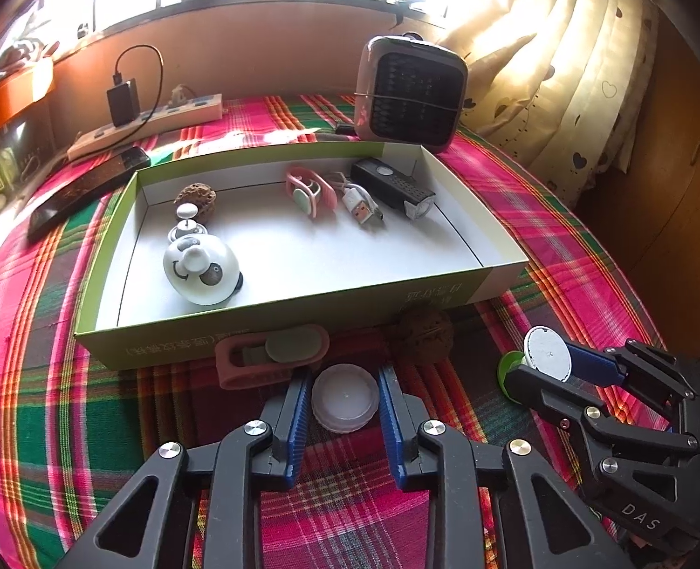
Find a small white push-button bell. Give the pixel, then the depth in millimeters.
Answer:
[186, 223], 147 millimeters

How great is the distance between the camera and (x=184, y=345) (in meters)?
0.10

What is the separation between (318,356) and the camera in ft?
0.36

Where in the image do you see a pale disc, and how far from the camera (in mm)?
(301, 195), 188 mm

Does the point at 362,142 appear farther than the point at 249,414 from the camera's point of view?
Yes

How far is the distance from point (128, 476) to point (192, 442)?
4.0cm

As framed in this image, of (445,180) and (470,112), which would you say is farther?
(470,112)

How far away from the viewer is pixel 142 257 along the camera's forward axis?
0.15 m

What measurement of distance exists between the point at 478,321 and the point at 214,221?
18.5 centimetres

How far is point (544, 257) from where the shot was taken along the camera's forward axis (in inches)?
8.64

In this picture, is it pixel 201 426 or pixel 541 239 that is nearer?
pixel 201 426

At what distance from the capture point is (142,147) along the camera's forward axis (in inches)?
10.52

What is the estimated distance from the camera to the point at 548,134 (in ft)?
1.67

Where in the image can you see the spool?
(546, 359)

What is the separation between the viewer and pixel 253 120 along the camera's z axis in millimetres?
324

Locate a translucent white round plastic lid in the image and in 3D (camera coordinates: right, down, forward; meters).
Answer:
[344,404], at (-0.002, 0.046, 0.103)

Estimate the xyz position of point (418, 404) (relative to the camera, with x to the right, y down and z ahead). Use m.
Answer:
(0.024, 0.041, 0.092)

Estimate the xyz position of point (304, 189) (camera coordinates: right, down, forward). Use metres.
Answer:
(-0.031, -0.065, 0.187)

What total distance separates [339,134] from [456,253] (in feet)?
0.68

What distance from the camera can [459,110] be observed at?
0.26 meters

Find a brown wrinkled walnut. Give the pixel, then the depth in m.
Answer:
(425, 335), 0.123 m

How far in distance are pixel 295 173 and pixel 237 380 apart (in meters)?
0.15

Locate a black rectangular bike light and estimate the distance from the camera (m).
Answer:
[392, 188], 0.198 m
